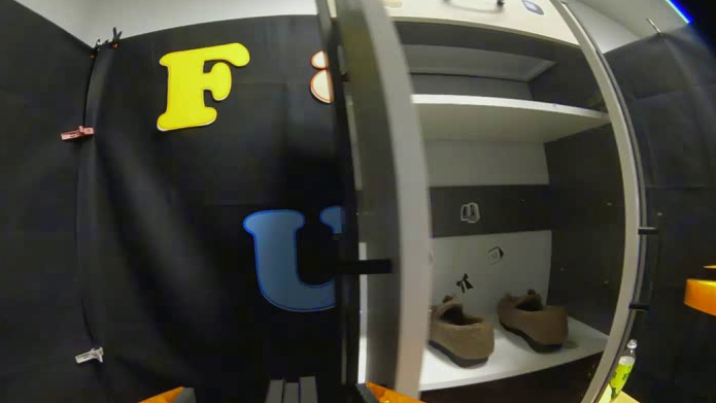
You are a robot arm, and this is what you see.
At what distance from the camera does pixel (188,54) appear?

~0.871 metres

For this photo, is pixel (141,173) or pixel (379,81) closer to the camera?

Pixel (379,81)

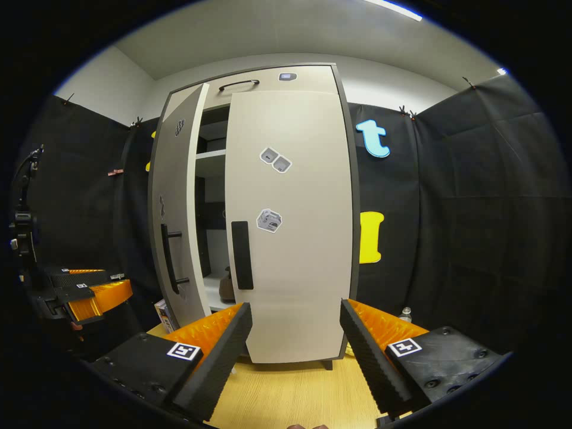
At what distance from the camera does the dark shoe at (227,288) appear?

~0.474 metres

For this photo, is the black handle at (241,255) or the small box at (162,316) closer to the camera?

The black handle

